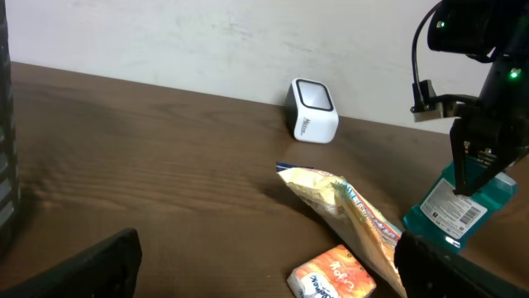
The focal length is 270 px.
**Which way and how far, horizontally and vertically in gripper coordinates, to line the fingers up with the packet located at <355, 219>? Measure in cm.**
Right 9.4 cm and down 11.7 cm

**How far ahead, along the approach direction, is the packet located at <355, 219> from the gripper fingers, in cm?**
Around 14.9 cm

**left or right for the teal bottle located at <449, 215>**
Right

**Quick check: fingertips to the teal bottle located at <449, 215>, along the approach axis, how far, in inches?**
Around 7.6 in

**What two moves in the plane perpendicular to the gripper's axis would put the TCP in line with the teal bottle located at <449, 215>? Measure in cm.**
Right 23.0 cm and down 14.9 cm

